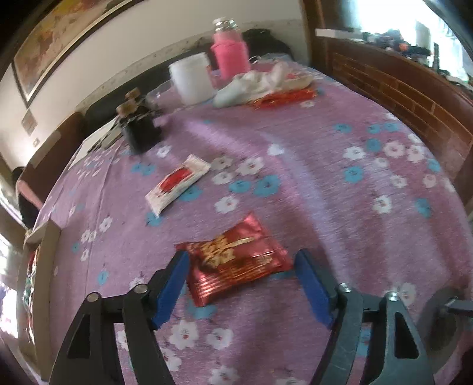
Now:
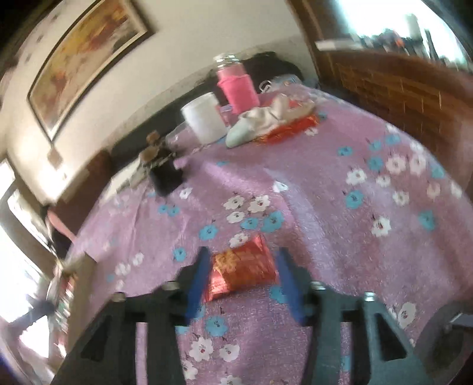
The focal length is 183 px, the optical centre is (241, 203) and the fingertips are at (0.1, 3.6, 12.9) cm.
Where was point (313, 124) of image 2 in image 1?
[309, 97]
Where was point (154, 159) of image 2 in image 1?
[132, 114]
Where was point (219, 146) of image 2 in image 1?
[205, 106]
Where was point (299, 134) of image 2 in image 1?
[294, 105]
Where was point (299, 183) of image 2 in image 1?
[295, 150]
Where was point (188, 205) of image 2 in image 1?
[166, 164]
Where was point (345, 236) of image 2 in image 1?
[346, 209]
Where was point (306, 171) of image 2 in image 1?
[303, 139]
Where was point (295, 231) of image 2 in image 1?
[294, 197]
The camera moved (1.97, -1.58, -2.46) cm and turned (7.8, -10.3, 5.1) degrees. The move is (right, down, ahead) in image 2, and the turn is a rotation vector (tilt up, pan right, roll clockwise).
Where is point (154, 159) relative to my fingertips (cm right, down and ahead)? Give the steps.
Match in image 1: (132, 114)
Lens distortion: too large to triangulate
Depth ≈ 30.5 cm
Right of the camera ≈ -16.2 cm
Down from the camera ≈ -8.2 cm
Offset = (right, down, depth) − fingertips = (-16.2, -8.2, 30.5) − (0.1, 3.6, 12.9) = (-16.3, -11.8, 17.6) cm
Is that point where the fingertips would close? no
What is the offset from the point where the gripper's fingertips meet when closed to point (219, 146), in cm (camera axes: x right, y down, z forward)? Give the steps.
Match in image 1: (205, 106)
Lens distortion: too large to triangulate
Depth ≈ 34.6 cm
Right of the camera ≈ -4.3 cm
Down from the camera ≈ -11.1 cm
Offset = (right, down, depth) − fingertips = (-4.3, -11.1, 34.6) − (0.1, 3.6, 12.9) = (-4.4, -14.7, 21.7) cm
Is that point where the fingertips would close? no
